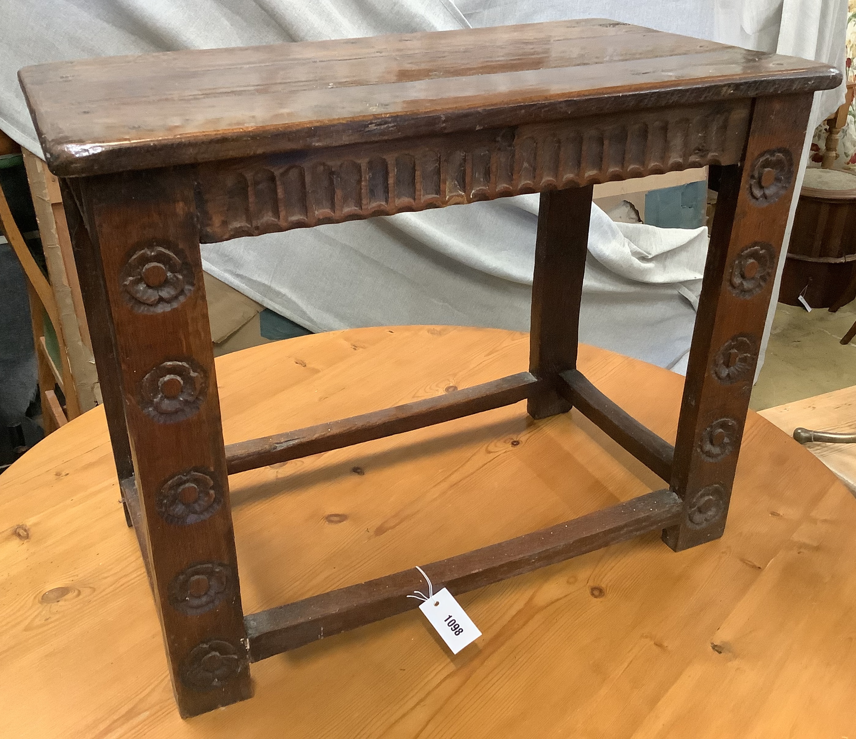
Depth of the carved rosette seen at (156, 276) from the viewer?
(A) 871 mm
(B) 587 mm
(A) 871 mm
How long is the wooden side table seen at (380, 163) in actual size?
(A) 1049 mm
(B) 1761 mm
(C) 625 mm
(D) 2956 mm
(C) 625 mm
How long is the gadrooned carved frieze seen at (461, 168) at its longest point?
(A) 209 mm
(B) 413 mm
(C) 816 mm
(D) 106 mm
(B) 413 mm
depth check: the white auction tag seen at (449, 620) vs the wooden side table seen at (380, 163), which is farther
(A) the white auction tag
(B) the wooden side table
(A) the white auction tag
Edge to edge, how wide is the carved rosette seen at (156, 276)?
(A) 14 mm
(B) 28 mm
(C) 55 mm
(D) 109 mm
(C) 55 mm
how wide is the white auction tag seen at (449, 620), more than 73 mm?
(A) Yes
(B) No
(B) No
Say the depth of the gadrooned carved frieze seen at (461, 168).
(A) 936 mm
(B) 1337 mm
(A) 936 mm
